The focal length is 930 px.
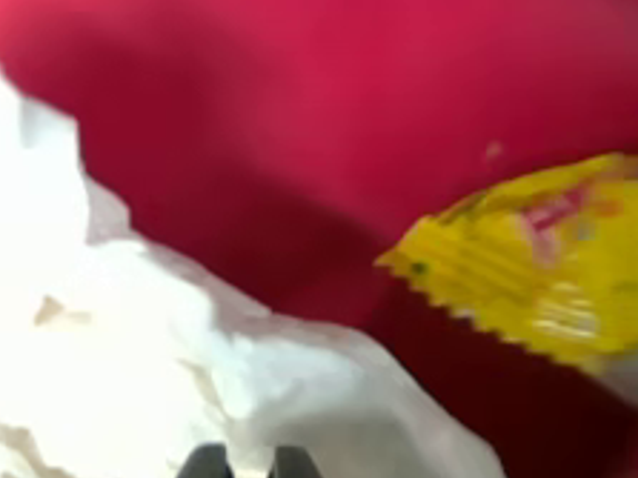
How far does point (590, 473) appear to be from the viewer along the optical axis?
138mm

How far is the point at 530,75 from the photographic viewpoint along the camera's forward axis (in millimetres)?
131

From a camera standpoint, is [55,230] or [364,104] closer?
[55,230]

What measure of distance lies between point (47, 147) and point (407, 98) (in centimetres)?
5.2

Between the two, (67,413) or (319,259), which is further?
(319,259)

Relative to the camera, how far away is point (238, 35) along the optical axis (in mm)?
125

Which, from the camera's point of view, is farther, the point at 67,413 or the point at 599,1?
the point at 599,1

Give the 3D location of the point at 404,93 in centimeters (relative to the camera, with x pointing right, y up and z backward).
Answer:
(1.2, 2.0, -12.9)

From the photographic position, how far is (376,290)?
0.133 m

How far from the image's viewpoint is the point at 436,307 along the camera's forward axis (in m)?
0.134

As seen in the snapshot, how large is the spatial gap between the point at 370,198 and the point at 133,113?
3.5 centimetres

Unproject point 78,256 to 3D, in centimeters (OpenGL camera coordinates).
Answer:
(-2.6, -0.2, -10.0)

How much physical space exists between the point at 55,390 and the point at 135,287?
0.015 meters

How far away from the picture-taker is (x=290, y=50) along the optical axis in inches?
4.96

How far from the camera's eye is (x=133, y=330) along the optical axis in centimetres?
9.9

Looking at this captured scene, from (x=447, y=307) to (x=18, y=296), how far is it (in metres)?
0.061

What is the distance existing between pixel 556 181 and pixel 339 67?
0.109 ft

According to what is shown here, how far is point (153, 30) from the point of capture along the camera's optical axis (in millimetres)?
123

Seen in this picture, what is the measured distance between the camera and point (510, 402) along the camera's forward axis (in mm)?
136

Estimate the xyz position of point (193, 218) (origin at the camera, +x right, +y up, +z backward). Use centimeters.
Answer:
(-1.8, 0.3, -12.9)
